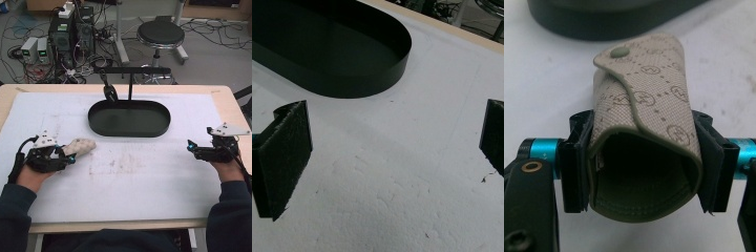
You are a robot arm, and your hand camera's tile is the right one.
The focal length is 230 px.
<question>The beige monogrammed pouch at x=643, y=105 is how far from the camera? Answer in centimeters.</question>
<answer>8.9</answer>
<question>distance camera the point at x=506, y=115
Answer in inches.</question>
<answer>6.1</answer>
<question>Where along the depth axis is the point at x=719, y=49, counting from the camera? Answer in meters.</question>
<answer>0.214</answer>
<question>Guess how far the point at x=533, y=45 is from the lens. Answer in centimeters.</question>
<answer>19.9</answer>
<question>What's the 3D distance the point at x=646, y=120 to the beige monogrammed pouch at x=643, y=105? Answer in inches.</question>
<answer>0.3</answer>
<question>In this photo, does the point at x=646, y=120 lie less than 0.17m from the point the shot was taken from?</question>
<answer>Yes.</answer>
